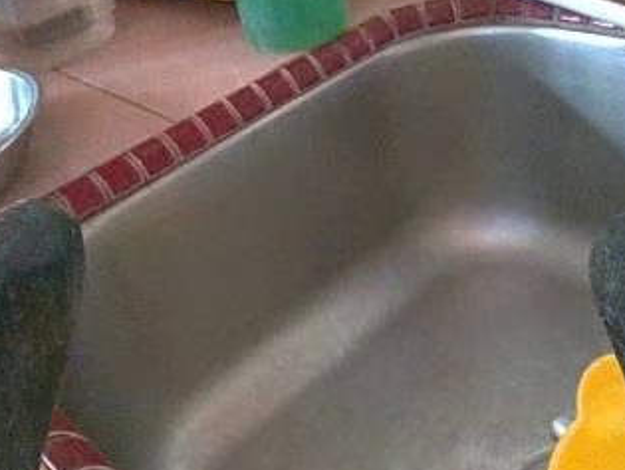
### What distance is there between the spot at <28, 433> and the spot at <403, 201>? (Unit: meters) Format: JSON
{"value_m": 0.403}

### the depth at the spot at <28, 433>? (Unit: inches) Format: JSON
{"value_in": 3.2}

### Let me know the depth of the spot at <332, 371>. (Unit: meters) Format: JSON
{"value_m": 0.441}

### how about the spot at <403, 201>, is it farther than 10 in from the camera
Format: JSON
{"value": true}

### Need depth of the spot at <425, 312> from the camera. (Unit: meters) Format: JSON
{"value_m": 0.468}

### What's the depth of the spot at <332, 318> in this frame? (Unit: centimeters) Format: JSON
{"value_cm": 45.4}

